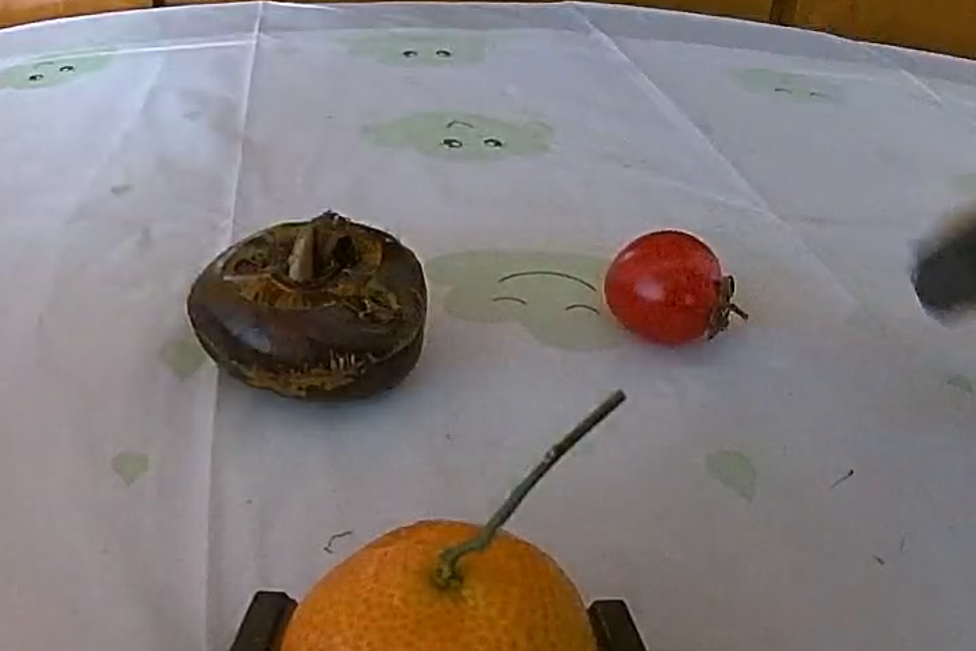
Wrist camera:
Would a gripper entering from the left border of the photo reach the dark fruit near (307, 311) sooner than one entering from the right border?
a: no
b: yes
b

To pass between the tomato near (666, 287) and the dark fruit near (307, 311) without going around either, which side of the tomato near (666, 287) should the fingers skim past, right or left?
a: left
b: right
a

